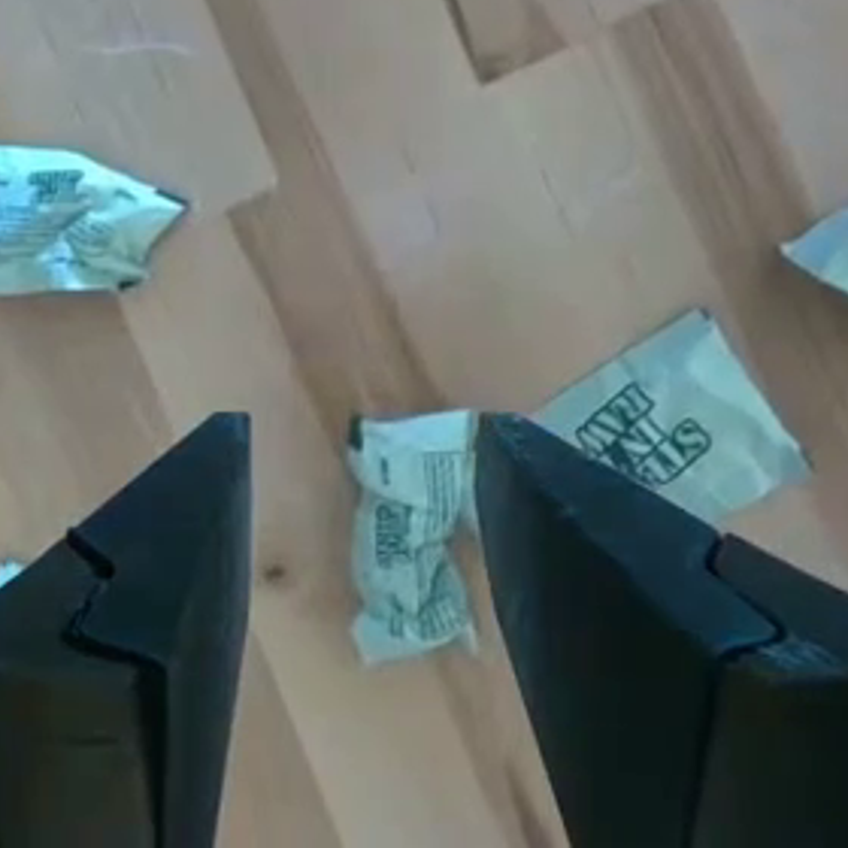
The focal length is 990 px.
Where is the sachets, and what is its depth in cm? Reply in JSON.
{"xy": [40, 219], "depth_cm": 20.7}
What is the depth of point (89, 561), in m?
0.071
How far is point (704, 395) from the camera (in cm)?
17.7
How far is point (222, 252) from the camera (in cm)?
20.5
